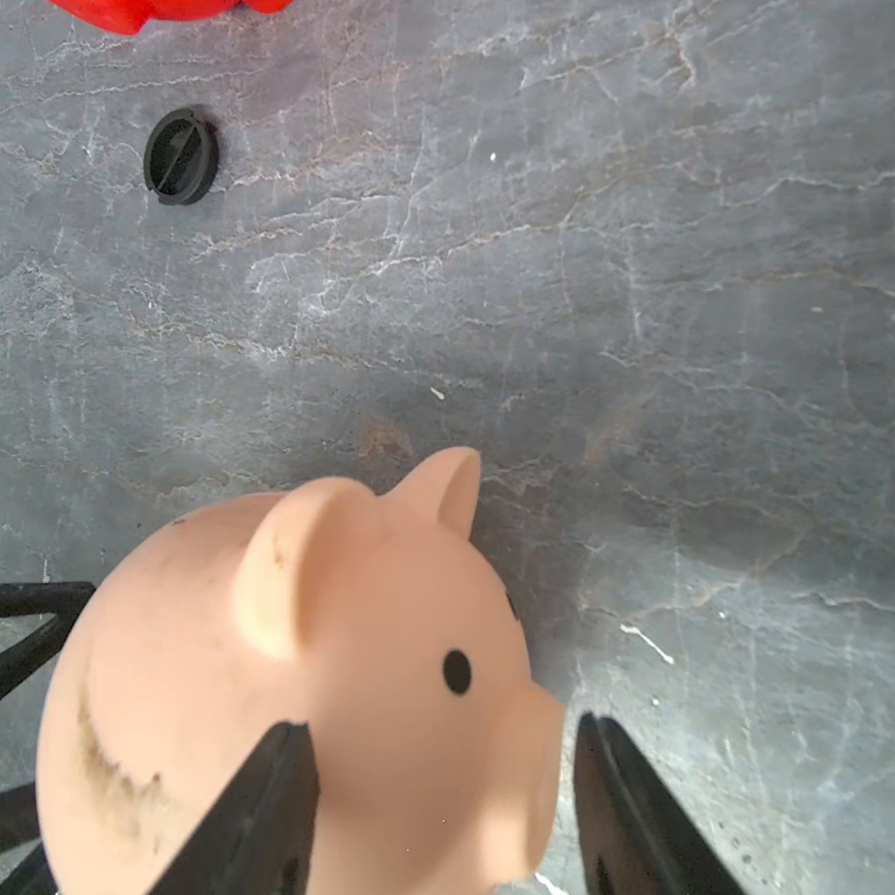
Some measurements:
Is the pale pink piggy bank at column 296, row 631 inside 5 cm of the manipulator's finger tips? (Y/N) Y
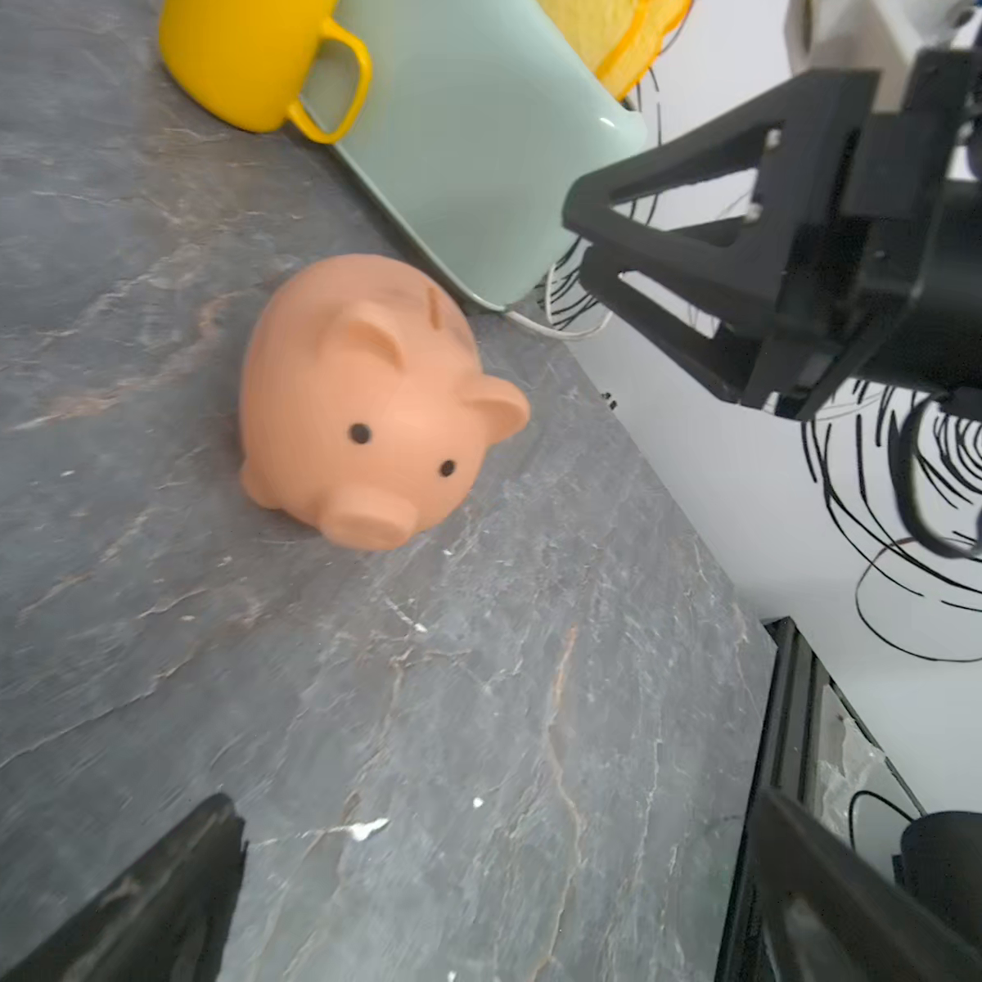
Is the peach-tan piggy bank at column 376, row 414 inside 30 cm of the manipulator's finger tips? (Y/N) Y
